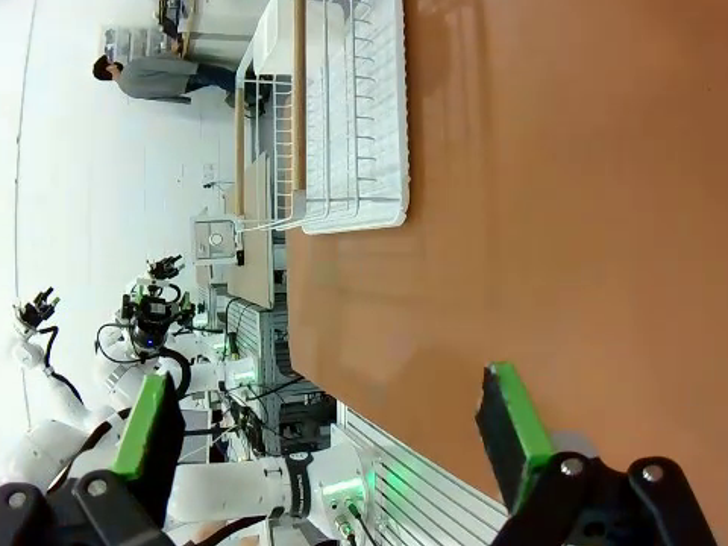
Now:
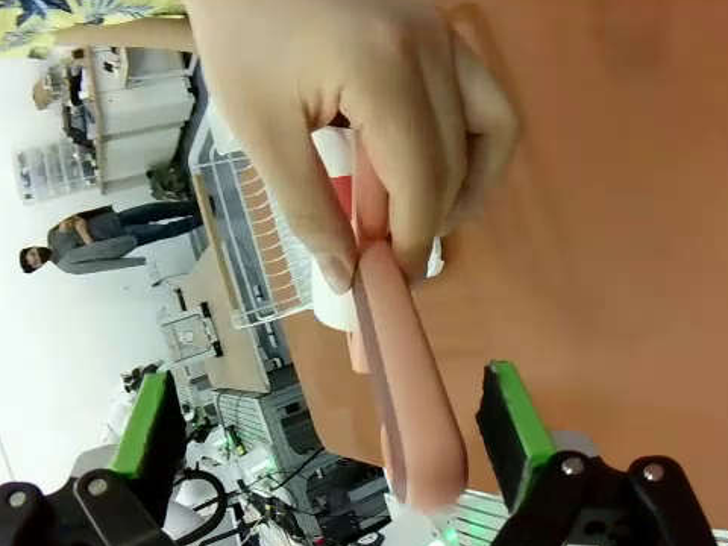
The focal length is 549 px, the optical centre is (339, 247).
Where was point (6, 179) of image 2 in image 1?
[90, 49]
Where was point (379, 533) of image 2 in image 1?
[311, 454]
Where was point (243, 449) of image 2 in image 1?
[236, 357]
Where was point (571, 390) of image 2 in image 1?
[471, 359]
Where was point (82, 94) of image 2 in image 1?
out of view
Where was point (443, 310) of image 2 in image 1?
[399, 259]
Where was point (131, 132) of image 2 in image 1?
[218, 35]
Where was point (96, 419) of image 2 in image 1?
[114, 296]
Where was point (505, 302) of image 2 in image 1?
[443, 265]
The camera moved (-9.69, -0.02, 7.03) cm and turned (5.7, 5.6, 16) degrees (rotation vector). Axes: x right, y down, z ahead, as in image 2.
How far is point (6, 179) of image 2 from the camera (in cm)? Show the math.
In image 1: (90, 49)
Lens distortion: too large to triangulate
Depth by eye ≈ 460.4 cm
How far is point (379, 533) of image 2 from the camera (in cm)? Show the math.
In image 1: (311, 454)
Lens distortion: too large to triangulate
Depth by eye ≈ 91.3 cm
